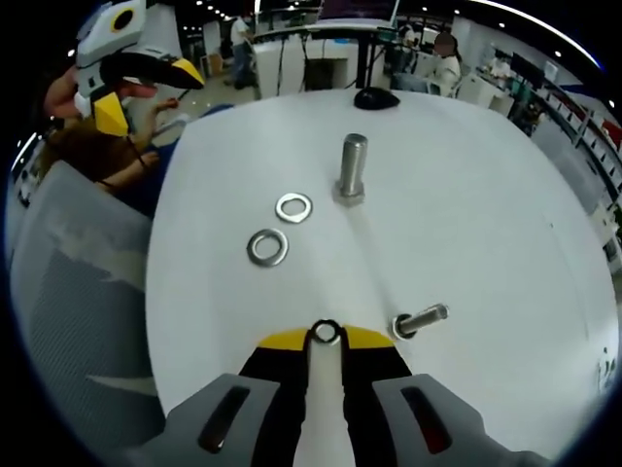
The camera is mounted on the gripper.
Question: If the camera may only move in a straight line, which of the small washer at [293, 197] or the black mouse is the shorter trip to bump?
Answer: the small washer

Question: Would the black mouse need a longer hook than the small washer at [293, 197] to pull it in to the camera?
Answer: yes

